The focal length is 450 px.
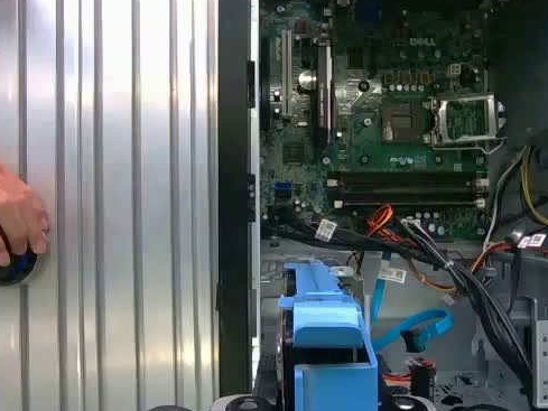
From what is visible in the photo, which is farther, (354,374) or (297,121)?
(297,121)

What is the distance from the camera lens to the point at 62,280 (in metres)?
0.469

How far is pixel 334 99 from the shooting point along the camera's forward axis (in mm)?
415

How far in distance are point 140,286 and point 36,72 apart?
250mm

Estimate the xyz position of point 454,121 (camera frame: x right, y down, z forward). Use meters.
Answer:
(0.184, -0.086, 0.445)

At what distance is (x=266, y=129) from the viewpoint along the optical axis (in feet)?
1.468

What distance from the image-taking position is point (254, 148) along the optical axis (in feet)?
0.975

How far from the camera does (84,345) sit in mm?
467

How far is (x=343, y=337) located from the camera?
4.50 inches

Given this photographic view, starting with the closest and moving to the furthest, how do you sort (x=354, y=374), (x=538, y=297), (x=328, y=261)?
1. (x=354, y=374)
2. (x=538, y=297)
3. (x=328, y=261)

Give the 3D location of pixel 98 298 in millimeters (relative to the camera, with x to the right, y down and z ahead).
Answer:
(-183, 97, 468)

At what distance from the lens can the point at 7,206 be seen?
16.22 inches

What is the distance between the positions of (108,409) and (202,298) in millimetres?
152

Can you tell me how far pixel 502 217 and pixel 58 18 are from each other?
0.510 meters

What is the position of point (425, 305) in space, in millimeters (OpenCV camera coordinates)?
(159, 105, 461)

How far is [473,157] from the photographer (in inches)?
17.50

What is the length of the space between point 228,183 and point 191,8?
0.890ft

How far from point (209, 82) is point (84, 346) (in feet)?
1.001

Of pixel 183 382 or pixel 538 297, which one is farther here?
pixel 183 382

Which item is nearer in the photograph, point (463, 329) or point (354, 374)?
point (354, 374)

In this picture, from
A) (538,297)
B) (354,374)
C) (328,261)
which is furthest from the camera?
(328,261)

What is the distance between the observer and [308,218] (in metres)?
0.442

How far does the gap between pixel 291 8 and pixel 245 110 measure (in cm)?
21.5
